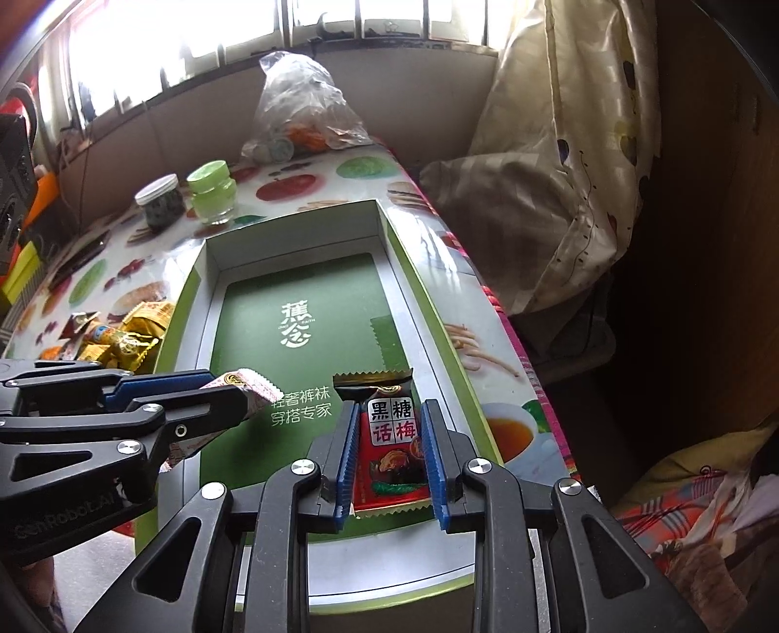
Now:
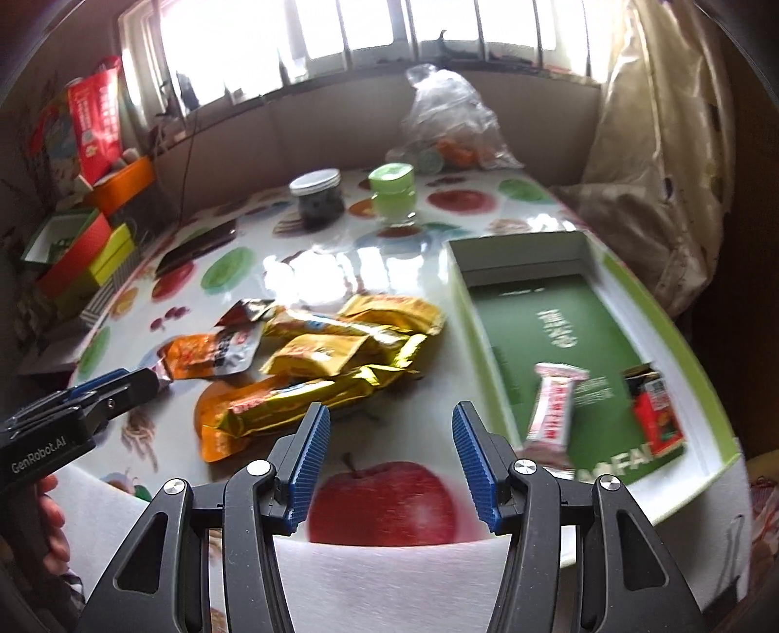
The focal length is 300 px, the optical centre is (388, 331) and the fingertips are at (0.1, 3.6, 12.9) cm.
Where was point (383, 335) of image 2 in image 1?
[127, 342]
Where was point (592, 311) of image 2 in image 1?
[357, 300]
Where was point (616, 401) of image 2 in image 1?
[325, 424]
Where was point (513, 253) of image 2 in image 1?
[288, 239]
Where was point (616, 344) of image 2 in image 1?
[374, 342]
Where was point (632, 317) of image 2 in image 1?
[410, 304]
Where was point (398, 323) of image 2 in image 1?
[146, 329]
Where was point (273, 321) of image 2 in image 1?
[86, 333]
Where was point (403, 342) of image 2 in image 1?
[143, 347]
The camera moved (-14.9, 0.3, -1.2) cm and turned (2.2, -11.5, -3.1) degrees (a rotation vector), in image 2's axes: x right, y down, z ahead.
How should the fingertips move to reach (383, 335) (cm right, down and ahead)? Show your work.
Match in image 1: (127, 342)
Lens distortion: too large to triangulate
Estimated depth ≈ 19.9 cm
Right of the camera = (x - centre x) * depth / focal length = (383 - 388) * 19.9 / 300 = -0.3 cm
Down from the camera = (y - centre y) * depth / focal length = (335 - 331) * 19.9 / 300 = 0.3 cm
Offset = (right, down, depth) - fingertips = (-0.3, 0.3, 19.9) - (0.1, 3.6, 12.9) = (-0.4, -3.3, 7.0) cm
Between the fingers? no
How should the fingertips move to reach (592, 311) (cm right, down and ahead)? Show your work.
Match in image 1: (357, 300)
Lens distortion: too large to triangulate
Estimated depth ≈ 20.6 cm
Right of the camera ≈ 16.8 cm
Down from the camera ≈ -1.6 cm
Offset = (right, down, depth) - fingertips = (16.8, -1.6, 20.6) - (0.1, 3.6, 12.9) = (16.7, -5.2, 7.7) cm
Between the fingers? no
